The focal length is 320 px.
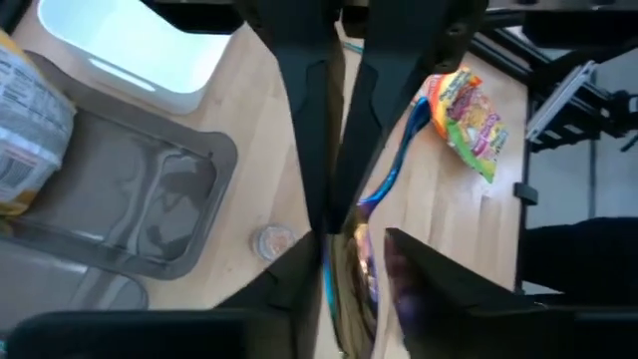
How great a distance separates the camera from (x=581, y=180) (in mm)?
2010

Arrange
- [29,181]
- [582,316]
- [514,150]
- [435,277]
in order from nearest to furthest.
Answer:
[582,316], [435,277], [29,181], [514,150]

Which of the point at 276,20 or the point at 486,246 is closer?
the point at 276,20

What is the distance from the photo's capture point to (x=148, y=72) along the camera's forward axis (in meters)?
0.357

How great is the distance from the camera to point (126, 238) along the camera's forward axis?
0.324 metres

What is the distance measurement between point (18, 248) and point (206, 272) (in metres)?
0.166

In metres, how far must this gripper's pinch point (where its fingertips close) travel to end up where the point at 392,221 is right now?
0.352

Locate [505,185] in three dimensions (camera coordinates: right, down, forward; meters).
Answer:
(0.316, 0.006, 0.551)

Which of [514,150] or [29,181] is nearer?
[29,181]

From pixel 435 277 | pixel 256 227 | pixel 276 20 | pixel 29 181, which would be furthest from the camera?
pixel 256 227

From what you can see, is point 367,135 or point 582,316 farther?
point 367,135

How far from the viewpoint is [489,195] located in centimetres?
53.1

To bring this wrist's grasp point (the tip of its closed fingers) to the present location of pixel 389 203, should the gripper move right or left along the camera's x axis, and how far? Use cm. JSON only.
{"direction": "right", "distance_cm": 8.4}

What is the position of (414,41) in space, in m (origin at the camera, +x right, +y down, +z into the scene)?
(0.025, -0.038, 0.086)

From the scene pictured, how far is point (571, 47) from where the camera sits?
0.117 m

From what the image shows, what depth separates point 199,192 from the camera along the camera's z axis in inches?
14.15

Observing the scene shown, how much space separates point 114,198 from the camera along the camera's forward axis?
1.070 feet

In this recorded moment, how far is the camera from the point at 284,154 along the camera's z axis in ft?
1.332

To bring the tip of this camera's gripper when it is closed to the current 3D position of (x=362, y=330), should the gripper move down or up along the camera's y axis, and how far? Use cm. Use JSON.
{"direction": "down", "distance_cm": 2.4}

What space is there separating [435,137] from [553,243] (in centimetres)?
32.2

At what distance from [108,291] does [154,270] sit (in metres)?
0.043

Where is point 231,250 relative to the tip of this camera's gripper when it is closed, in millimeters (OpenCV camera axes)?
(-111, 57, 252)

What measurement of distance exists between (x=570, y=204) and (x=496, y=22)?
6.278 feet

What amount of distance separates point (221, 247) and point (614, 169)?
109.42 inches

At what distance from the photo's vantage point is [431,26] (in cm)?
8.4

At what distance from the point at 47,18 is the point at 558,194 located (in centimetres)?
231.5

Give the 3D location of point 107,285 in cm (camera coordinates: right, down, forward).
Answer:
(-20.9, 10.0, 31.2)
